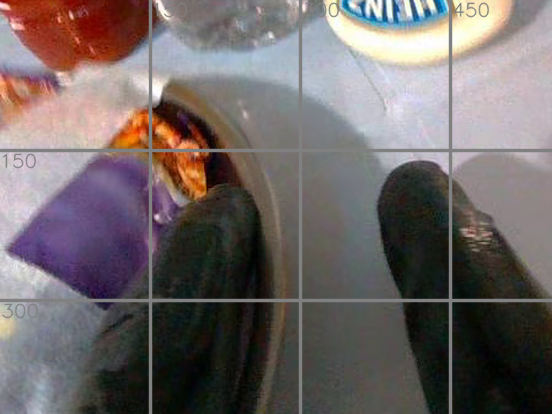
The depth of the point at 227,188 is 102mm.
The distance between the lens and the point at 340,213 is 126mm.
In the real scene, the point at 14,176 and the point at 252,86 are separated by 86mm, point to point.
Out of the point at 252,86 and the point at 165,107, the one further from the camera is the point at 252,86.
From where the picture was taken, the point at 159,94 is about 134mm away.
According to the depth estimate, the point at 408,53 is 143mm from the camera.
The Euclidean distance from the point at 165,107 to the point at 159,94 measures 4mm.
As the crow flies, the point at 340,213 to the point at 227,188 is 36mm.
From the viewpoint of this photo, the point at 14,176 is 116mm away.
